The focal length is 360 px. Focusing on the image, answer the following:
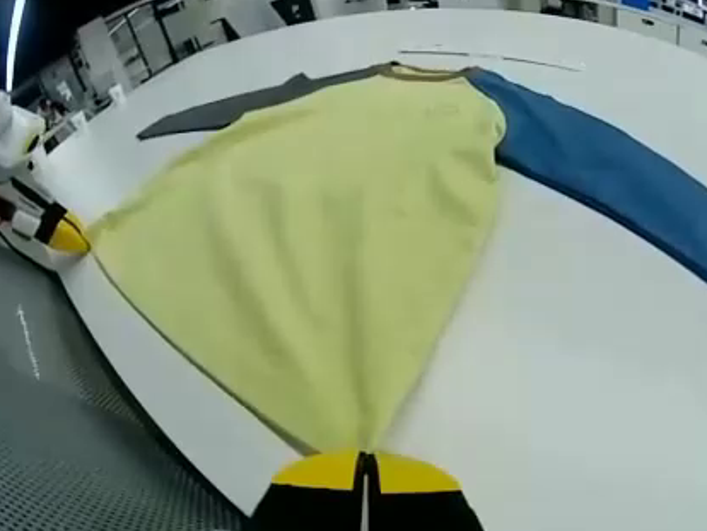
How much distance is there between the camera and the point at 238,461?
0.13 meters

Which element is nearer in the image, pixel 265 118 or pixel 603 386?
pixel 603 386

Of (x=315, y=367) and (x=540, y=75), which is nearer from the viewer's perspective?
(x=315, y=367)

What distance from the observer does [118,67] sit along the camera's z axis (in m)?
4.13

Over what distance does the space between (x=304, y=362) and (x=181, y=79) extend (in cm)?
115.4

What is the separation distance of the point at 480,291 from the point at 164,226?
259 mm

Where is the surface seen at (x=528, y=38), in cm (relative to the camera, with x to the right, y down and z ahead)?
(32.8, -43.7, 52.5)

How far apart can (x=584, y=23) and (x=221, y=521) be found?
114.2cm

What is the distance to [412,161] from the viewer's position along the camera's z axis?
25.7 cm

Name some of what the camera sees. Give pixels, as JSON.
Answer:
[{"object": "grey perforated chair seat", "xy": [0, 444]}]

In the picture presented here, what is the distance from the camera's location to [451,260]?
182mm

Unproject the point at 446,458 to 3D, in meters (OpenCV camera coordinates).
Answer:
(0.035, 0.072, 0.118)

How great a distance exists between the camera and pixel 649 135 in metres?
0.24

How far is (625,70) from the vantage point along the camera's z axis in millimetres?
373

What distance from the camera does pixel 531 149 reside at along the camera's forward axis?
0.788 ft

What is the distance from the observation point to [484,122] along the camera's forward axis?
0.905ft

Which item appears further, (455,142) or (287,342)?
(455,142)

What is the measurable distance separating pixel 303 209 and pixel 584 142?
234mm
